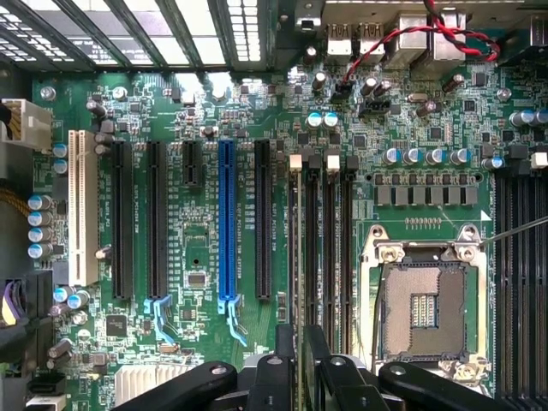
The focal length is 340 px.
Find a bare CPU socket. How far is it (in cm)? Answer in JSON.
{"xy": [425, 308], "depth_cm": 20.0}
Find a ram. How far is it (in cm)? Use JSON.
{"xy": [295, 256], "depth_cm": 19.8}
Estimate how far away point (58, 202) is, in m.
0.197
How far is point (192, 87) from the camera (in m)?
0.200
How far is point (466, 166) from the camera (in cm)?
20.1
